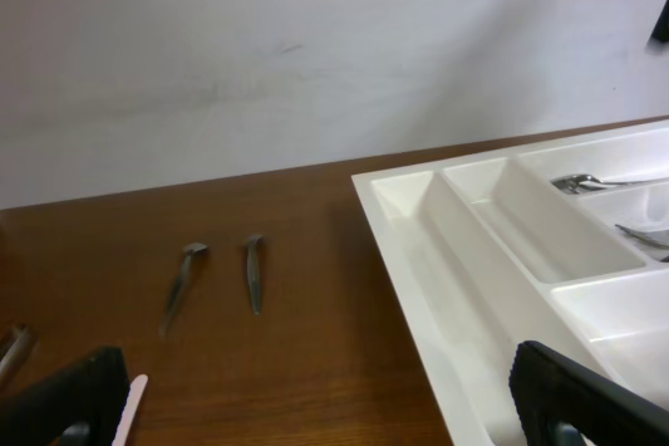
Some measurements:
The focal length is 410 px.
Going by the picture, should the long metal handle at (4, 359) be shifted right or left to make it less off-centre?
Right.
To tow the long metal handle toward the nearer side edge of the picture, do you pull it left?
Yes.
